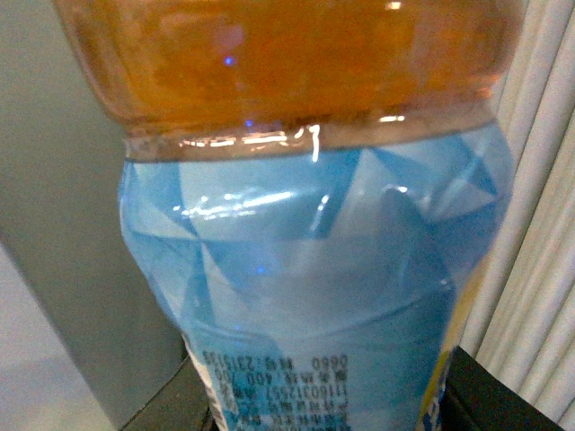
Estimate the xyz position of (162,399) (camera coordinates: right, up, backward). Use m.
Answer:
(-0.023, -0.032, -0.064)

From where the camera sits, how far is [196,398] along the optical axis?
0.208 feet

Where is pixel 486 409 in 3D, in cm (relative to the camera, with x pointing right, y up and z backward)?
(3.5, -3.3, -6.2)

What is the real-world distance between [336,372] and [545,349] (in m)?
0.430

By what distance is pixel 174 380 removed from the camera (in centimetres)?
6.8

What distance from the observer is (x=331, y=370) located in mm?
66

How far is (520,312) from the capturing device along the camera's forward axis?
40.4 cm

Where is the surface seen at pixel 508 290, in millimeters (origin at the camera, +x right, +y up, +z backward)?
(262, -84, -422)

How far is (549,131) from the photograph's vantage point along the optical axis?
0.330 m

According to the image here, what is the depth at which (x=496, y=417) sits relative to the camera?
6.0 cm

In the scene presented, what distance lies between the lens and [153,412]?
61 millimetres

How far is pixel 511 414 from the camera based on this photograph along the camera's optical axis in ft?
0.200

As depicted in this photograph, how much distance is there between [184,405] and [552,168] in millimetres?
401

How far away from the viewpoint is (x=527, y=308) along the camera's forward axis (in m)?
0.392
